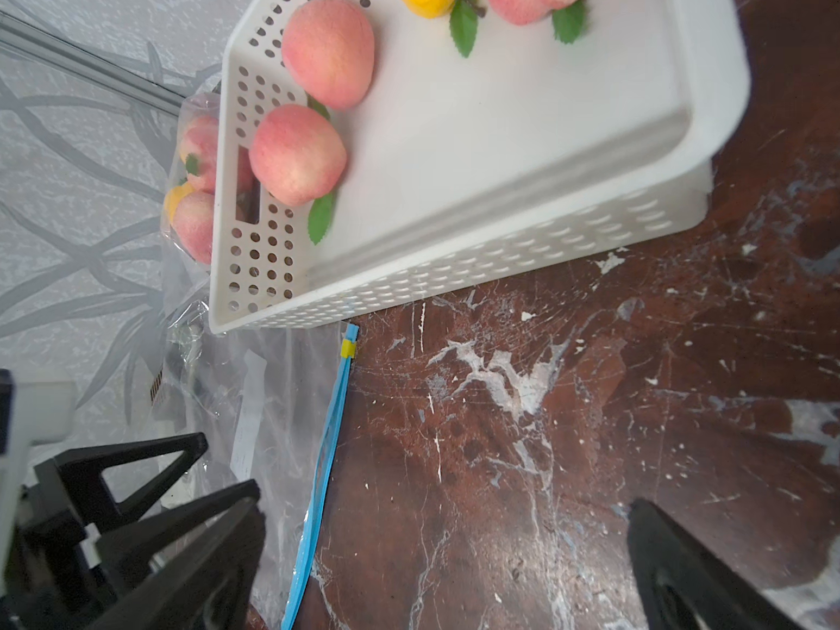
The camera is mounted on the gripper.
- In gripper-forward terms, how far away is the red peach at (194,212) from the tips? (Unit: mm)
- About 349 mm.
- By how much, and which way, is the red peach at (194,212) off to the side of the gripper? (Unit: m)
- 0.282 m left, approximately.
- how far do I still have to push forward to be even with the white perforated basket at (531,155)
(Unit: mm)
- Still 163 mm.
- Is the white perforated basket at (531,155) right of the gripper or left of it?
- Right, as far as I can tell.
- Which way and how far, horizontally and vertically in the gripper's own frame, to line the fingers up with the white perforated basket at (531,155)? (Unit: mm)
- The gripper should go 50 mm right and 66 mm up.
